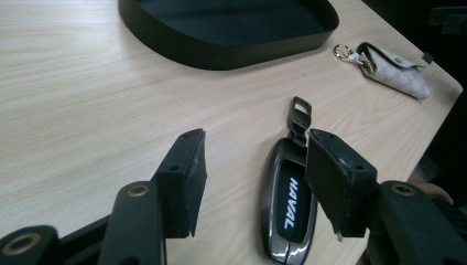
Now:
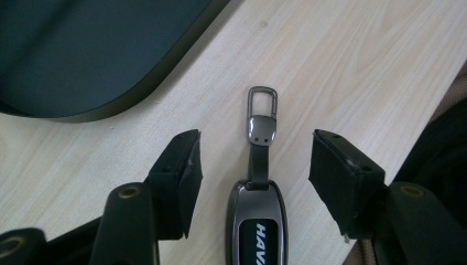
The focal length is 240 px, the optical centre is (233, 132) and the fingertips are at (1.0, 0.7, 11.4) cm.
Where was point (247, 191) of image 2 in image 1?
[289, 144]
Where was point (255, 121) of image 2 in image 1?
[297, 112]
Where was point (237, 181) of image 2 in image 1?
[281, 138]
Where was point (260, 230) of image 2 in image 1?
[293, 183]
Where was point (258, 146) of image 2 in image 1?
[297, 126]
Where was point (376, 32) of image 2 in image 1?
[370, 109]
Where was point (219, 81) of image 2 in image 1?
[273, 86]
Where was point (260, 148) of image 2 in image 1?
[299, 128]
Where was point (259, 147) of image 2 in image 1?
[298, 127]
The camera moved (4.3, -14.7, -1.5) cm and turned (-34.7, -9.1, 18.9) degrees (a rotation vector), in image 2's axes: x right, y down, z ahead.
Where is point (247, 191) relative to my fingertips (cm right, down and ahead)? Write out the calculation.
In image 1: (289, 144)
Lens distortion: small
Corrected for the turn = (289, 144) rotated by (34.7, 9.1, -18.9) degrees = (321, -53)
Parallax in y = -53 − 191 = -244 px
Pixels from centre = -53 − 132 = -185 px
Depth = (focal length × move down − pixels from centre × move ahead) / parallax = (240 × (-14.7) − (-185) × (-1.5)) / (-244) = (-3528 − 277.5) / (-244) = -3805.5 / (-244) = 15.6 cm
Right of the camera = (x − centre x) × depth / focal length = (247 − 233) × 15.6 / 240 = 0.9 cm
Down from the camera = (y − centre y) × depth / focal length = (191 − 132) × 15.6 / 240 = 3.8 cm
From the fingertips = (right, down, depth) − fingertips = (0.9, 3.8, 15.6) − (1.0, 0.7, 11.4) = (-0.1, 3.1, 4.2) cm
Between the fingers? no
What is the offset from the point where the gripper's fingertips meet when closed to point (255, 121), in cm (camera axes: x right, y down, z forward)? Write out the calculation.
In image 1: (297, 112)
Lens distortion: small
Corrected for the turn = (297, 112) rotated by (34.7, 9.1, -18.9) degrees = (325, -112)
Parallax in y = -112 − 121 = -233 px
Pixels from centre = -112 − 132 = -244 px
Depth = (focal length × move down − pixels from centre × move ahead) / parallax = (240 × (-14.7) − (-244) × (-1.5)) / (-233) = (-3528 − 366) / (-233) = -3894 / (-233) = 16.7 cm
Right of the camera = (x − centre x) × depth / focal length = (255 − 233) × 16.7 / 240 = 1.5 cm
Down from the camera = (y − centre y) × depth / focal length = (121 − 132) × 16.7 / 240 = -0.8 cm
From the fingertips = (right, down, depth) − fingertips = (1.5, -0.8, 16.7) − (1.0, 0.7, 11.4) = (0.5, -1.5, 5.3) cm
Between the fingers? no
